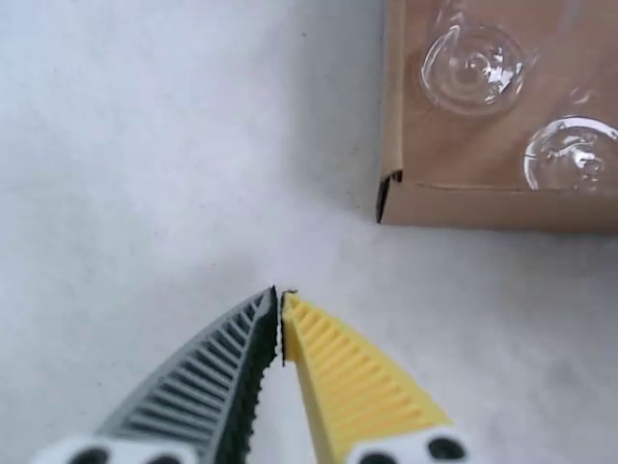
<question>How far away from the viewer does the point at (269, 103) sit? Round it.</question>
<answer>0.19 meters</answer>
<question>0.1 meters: is the point at (370, 101) farther than that from the camera? Return a boolean.</question>
<answer>true</answer>
<question>Has the point at (125, 234) got more than 0.3 meters of space between it and the camera? Return a boolean.</question>
<answer>false</answer>
<question>Distance, the point at (287, 448) to the point at (39, 305)? Round it.</question>
<answer>0.12 meters</answer>
<question>Along the viewing direction, how far away is the point at (344, 219)? Round it.</question>
<answer>0.17 meters</answer>
